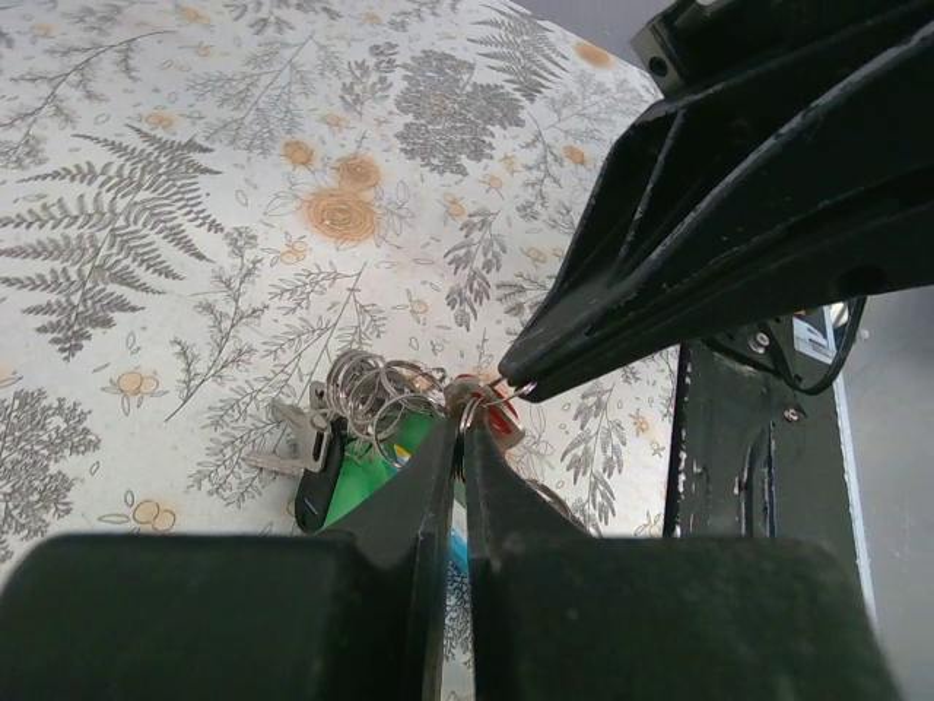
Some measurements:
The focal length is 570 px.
Would turning the camera to the right make the dark fob at x=314, y=492 drift toward the edge of the frame?
Yes

Which image half, left or right, should the arm drop a lid in so it shares a side with the silver key at x=310, y=443?
Left

If someone blew on the silver key at x=310, y=443 from the side facing away from the middle of the photo, which way would it drift in the image, right or left?
Right

With the picture turned half a revolution, where would the dark fob at x=314, y=492 lie relative to the gripper, left or right?
Right

